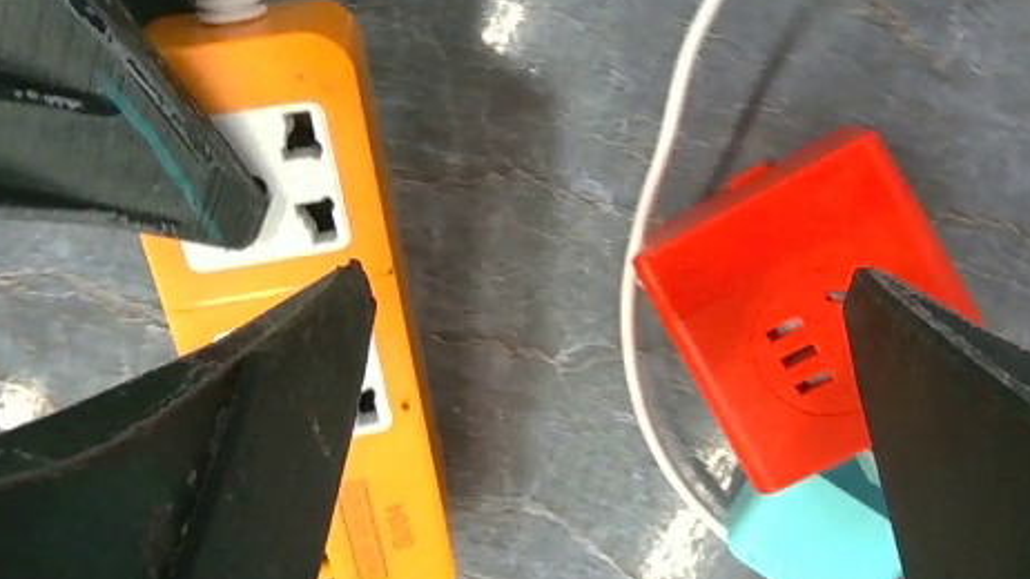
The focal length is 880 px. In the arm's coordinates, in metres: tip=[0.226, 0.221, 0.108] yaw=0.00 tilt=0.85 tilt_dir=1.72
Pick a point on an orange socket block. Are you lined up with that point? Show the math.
Orange socket block: at (745, 277)
Spot straight below the gripper: (640, 261)
Gap right in the image ≈ 0.022 m
Gap up in the image ≈ -0.003 m
Image right, in the arm's axes = (cos(yaw), sin(yaw)) = (cos(0.00), sin(0.00)) = (1.000, 0.000)
Image up, in the arm's axes = (-sin(yaw), cos(yaw)) = (0.000, 1.000)
Move = gap right × image right + gap up × image up = 0.022 × (1.000, 0.000) + (-0.003) × (0.000, 1.000) = (0.022, -0.003) m
Target = tip + move = (0.226, 0.221) + (0.022, -0.003) = (0.248, 0.218) m
Distance to move = √(0.022² + (-0.003)²) = 0.022 m
Lined up (within 0.02 m)? 0.022 ≥ 0.02, so no
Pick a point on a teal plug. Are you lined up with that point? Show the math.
Teal plug: at (814, 535)
Spot straight below the gripper: (640, 261)
Gap right in the image ≈ 0.038 m
Gap up in the image ≈ -0.073 m
Image right, in the arm's axes = (cos(yaw), sin(yaw)) = (cos(0.00), sin(0.00)) = (1.000, 0.000)
Image up, in the arm's axes = (-sin(yaw), cos(yaw)) = (0.000, 1.000)
Move = gap right × image right + gap up × image up = 0.038 × (1.000, 0.000) + (-0.073) × (0.000, 1.000) = (0.038, -0.073) m
Target = tip + move = (0.226, 0.221) + (0.038, -0.073) = (0.264, 0.148) m
Distance to move = √(0.038² + (-0.073)²) = 0.082 m
Lined up (within 0.02 m)? 0.082 ≥ 0.02, so no
